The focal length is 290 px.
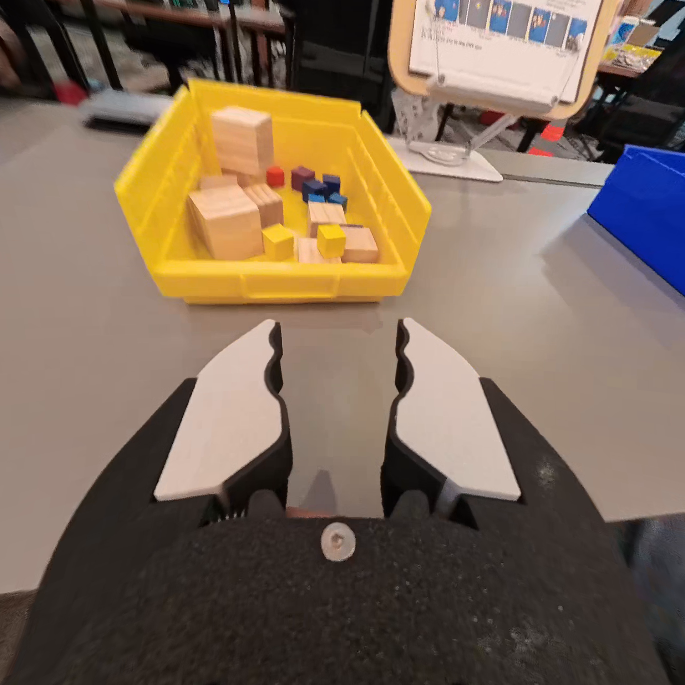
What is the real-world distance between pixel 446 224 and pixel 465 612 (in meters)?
0.456

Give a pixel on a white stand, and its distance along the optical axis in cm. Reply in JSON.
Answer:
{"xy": [452, 163], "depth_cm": 56.9}

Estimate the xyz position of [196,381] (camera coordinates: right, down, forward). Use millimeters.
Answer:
(-45, 12, 90)

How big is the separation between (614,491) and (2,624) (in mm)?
416

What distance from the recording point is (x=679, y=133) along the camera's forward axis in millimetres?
3597

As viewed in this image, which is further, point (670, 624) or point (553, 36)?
point (553, 36)

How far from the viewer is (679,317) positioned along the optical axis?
353 millimetres

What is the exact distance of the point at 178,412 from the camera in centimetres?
7.9

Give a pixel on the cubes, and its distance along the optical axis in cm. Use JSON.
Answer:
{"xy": [229, 226], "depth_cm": 27.1}

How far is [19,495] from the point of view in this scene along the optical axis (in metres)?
0.158

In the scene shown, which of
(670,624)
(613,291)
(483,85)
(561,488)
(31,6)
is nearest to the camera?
(561,488)

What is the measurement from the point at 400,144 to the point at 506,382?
579 mm

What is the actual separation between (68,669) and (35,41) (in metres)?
5.020

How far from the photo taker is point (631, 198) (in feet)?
1.456

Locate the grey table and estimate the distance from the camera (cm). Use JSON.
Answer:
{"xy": [74, 333], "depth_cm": 22.4}

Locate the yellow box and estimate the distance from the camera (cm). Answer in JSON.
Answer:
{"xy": [282, 283], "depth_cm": 23.6}

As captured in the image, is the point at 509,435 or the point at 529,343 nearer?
the point at 509,435

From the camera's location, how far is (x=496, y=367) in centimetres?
26.2

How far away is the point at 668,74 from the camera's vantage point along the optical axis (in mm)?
1890

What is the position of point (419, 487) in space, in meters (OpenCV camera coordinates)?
(0.018, 0.035, 0.068)

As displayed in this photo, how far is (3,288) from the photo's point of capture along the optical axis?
0.792 feet
